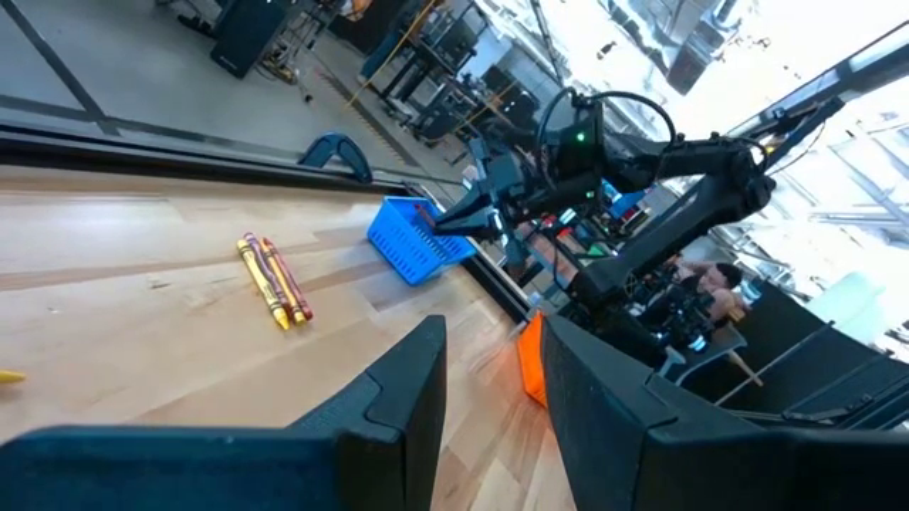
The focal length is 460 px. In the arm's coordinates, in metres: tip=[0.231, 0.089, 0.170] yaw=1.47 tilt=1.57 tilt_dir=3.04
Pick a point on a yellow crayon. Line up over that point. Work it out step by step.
Yellow crayon: pixel (245, 249)
Spot straight below the gripper: below the image
Gap right in the image ≈ -0.096 m
Gap up in the image ≈ 0.263 m
Image right, in the arm's axes = (cos(yaw), sin(yaw)) = (cos(1.47), sin(1.47)) = (0.101, 0.995)
Image up, in the arm's axes = (-sin(yaw), cos(yaw)) = (-0.995, 0.101)
Move = gap right × image right + gap up × image up = -0.096 × (0.101, 0.995) + 0.263 × (-0.995, 0.101) = (-0.271, -0.069) m
Target = tip + move = (0.231, 0.089) + (-0.271, -0.069) = (-0.040, 0.020) m
Distance to move = √((-0.271)² + (-0.069)²) = 0.280 m
Lined up to begin with (within 0.02 m)? 0.280 ≥ 0.02, so no
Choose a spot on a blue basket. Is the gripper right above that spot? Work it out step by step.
Blue basket: pixel (421, 253)
Spot straight below the gripper: below the image
Gap right in the image ≈ 0.044 m
Gap up in the image ≈ 0.423 m
Image right, in the arm's axes = (cos(yaw), sin(yaw)) = (cos(1.47), sin(1.47)) = (0.101, 0.995)
Image up, in the arm's axes = (-sin(yaw), cos(yaw)) = (-0.995, 0.101)
Move = gap right × image right + gap up × image up = 0.044 × (0.101, 0.995) + 0.423 × (-0.995, 0.101) = (-0.416, 0.087) m
Target = tip + move = (0.231, 0.089) + (-0.416, 0.087) = (-0.185, 0.176) m
Distance to move = √((-0.416)² + 0.087²) = 0.425 m
Lined up (within 0.02 m)? 0.425 ≥ 0.02, so no
